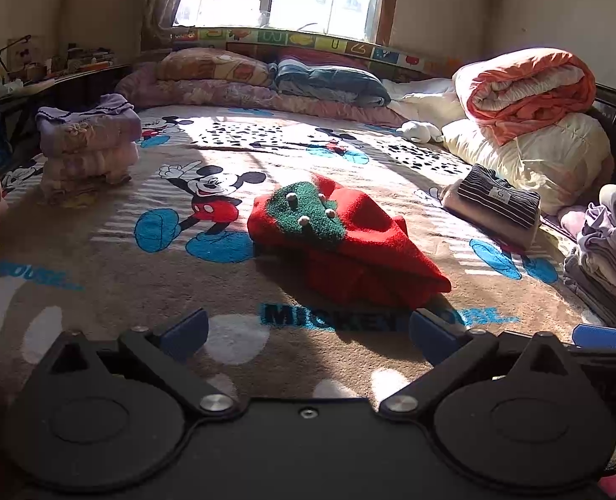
At which pixel can you see any blanket, and how far away, in meters?
(110, 279), 0.341 meters

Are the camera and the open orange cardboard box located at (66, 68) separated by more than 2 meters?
I can't find the open orange cardboard box in this picture.

Find any rolled quilts. Give the pixel, then the depth in meters.
(527, 90), 0.789 meters

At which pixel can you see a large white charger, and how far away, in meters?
I don't see any large white charger in this image.

